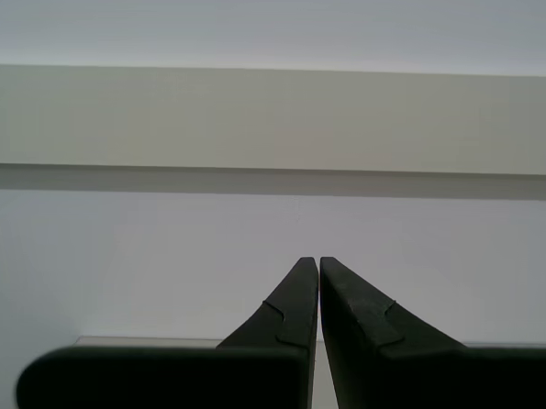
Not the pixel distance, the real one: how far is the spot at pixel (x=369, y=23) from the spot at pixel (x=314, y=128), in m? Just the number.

0.136

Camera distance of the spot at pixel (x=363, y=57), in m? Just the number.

0.429

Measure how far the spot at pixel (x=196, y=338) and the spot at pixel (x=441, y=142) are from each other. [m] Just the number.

0.457

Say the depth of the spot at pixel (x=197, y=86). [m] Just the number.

0.419

